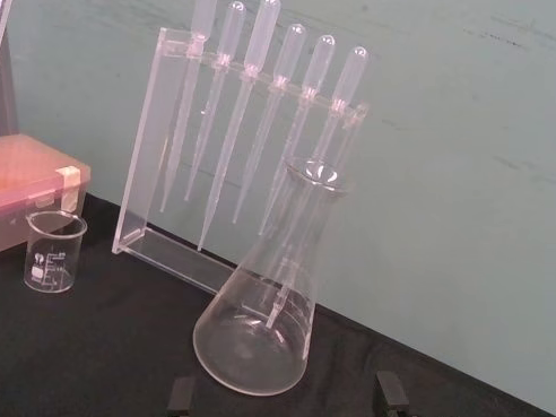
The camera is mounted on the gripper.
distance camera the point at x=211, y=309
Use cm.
about 30.3 cm

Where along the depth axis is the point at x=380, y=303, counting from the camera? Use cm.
about 66.8 cm

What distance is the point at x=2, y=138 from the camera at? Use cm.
about 38.5 cm

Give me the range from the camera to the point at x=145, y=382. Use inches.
about 10.7 in

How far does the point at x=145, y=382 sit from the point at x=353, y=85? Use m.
about 0.243 m

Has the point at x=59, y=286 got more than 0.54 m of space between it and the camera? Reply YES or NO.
NO

